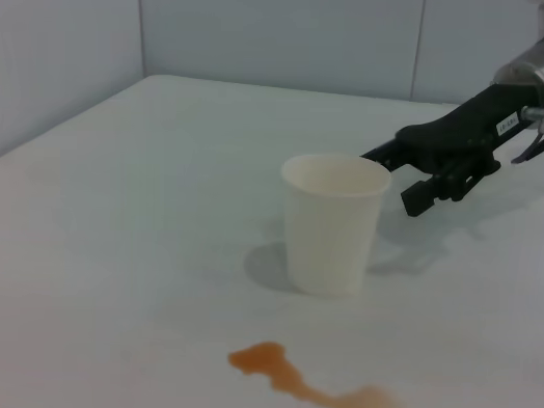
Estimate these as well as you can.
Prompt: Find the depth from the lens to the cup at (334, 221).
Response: Roughly 38.9 centimetres.

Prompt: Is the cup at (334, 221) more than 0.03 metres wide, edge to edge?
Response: Yes.

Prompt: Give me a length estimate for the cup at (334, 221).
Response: Roughly 9.7 centimetres.

